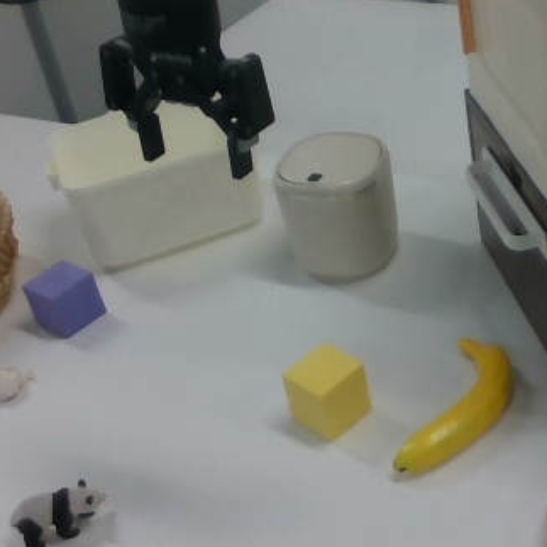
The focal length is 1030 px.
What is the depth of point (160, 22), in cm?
76.7
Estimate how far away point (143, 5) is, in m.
0.762
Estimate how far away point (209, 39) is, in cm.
79.1
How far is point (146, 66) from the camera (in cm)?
82.5
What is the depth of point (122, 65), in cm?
84.2
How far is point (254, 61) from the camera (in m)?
0.797
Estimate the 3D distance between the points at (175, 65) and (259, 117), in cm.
7.8
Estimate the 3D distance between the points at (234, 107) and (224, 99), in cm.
1.3
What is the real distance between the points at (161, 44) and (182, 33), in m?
0.018
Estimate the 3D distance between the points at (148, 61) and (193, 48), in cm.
5.2
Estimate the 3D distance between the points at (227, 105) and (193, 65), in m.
0.041
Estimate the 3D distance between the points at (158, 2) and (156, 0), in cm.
0.2
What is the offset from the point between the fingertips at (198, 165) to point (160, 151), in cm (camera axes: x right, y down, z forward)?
-3.7, -1.3, 1.9
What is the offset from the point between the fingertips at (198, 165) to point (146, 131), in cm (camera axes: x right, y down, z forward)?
-4.4, -2.8, -0.1
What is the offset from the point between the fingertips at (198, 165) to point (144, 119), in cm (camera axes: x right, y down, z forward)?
-4.5, -3.8, -0.4
